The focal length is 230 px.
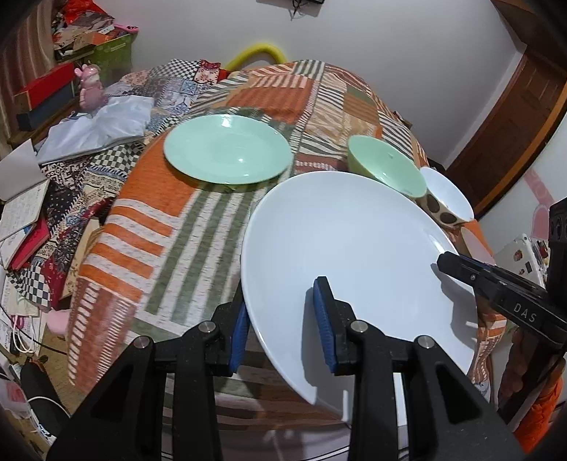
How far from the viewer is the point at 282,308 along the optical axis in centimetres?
10.8

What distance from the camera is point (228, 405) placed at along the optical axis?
4.65 inches

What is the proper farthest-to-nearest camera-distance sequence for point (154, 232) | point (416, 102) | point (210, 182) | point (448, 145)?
1. point (448, 145)
2. point (416, 102)
3. point (210, 182)
4. point (154, 232)

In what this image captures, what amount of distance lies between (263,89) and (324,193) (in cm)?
43.8

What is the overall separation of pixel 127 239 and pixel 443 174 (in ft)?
9.009

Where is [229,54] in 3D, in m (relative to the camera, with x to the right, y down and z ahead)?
(-0.375, -1.199, 1.150)

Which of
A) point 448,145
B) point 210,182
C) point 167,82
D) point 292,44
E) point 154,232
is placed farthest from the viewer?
point 448,145

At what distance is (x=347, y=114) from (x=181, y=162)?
1.475ft

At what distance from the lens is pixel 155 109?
587 mm

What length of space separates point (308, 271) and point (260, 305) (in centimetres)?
4.2

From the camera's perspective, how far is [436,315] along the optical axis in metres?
0.137

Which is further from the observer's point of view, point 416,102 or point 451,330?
point 416,102

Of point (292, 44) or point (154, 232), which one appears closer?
point (154, 232)

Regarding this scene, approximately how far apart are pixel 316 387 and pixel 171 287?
139 mm

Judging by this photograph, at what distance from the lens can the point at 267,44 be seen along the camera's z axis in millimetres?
1113

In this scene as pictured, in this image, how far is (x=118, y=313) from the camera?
134mm

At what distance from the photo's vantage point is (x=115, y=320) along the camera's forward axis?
12.9 cm

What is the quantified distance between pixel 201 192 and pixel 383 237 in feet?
0.631

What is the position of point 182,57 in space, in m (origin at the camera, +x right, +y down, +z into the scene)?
(-0.717, -1.208, 1.103)

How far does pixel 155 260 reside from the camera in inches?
6.93

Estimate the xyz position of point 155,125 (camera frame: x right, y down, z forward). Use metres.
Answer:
(-0.379, -0.308, 0.531)

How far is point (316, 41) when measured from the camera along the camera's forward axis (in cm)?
110.3
